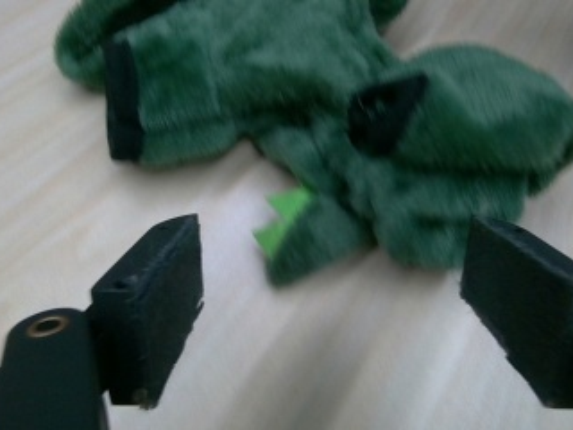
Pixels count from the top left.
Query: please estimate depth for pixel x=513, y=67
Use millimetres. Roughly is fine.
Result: 128 mm
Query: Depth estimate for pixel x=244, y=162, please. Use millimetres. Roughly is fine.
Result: 184 mm
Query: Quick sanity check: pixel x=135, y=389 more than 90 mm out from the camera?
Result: No
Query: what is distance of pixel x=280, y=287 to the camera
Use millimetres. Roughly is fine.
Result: 154 mm
